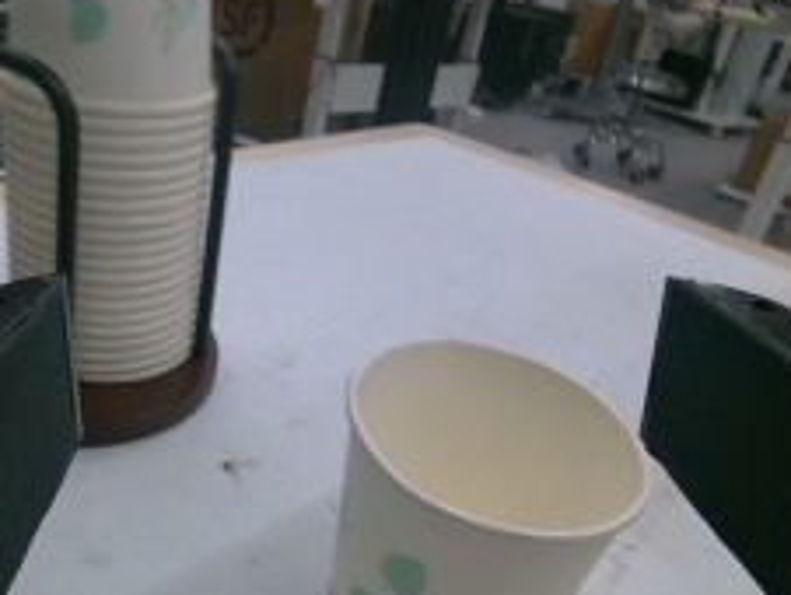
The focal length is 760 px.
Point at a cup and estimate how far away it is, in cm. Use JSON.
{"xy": [498, 470], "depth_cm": 20.7}
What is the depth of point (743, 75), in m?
3.852
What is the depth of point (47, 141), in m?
0.234
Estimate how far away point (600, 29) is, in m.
3.963
